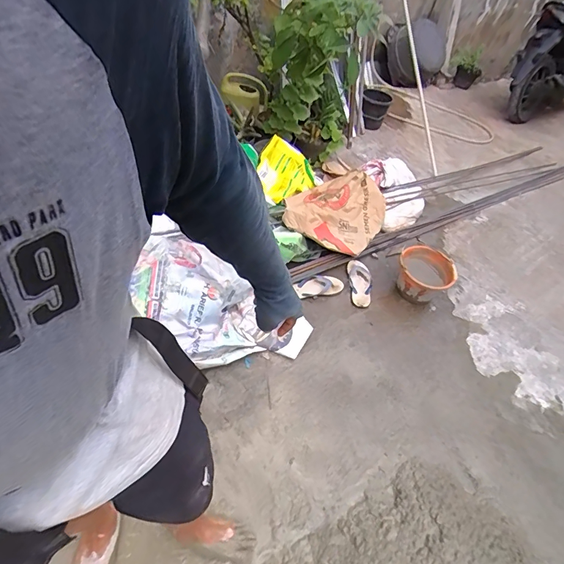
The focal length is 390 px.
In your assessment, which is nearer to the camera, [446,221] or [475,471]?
[475,471]

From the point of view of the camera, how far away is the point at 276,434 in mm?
1237

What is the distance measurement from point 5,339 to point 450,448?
1.37m

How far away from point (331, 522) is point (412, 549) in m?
0.22

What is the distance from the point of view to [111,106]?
0.19 meters

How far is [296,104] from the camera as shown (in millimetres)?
1939

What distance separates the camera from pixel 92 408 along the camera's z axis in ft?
1.07

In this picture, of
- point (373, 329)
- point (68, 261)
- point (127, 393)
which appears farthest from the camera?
point (373, 329)

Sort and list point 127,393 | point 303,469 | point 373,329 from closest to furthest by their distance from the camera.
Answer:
point 127,393 < point 303,469 < point 373,329

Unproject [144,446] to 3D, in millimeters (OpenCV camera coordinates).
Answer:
(-181, 217, 507)

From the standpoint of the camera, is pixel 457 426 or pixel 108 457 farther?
pixel 457 426

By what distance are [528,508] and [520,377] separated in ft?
1.54

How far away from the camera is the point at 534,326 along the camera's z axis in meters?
1.64

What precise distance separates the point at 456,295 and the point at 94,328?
5.566 feet

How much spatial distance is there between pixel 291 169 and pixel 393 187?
1.795 feet

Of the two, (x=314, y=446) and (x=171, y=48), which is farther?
(x=314, y=446)

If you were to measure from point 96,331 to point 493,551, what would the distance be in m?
1.20

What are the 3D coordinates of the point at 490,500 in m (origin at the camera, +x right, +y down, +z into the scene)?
(0.622, 0.651, 1.149)

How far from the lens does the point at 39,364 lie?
23.8cm

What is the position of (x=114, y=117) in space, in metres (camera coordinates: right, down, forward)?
(-0.084, -0.082, 0.193)

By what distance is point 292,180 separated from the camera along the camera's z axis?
186.0 cm

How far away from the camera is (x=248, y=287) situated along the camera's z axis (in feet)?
4.62

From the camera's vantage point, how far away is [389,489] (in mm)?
1146
